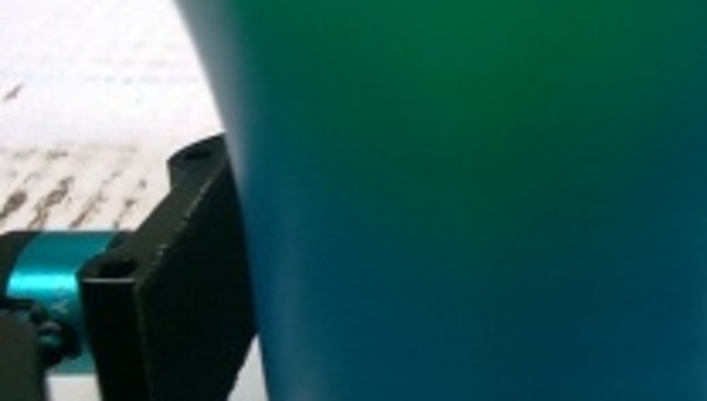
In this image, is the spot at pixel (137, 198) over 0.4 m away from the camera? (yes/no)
no
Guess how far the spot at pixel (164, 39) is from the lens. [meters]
0.279 m
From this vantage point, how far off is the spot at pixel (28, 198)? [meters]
0.224 m
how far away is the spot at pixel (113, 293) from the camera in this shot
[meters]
0.072 m
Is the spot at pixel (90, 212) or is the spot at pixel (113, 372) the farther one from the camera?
the spot at pixel (90, 212)
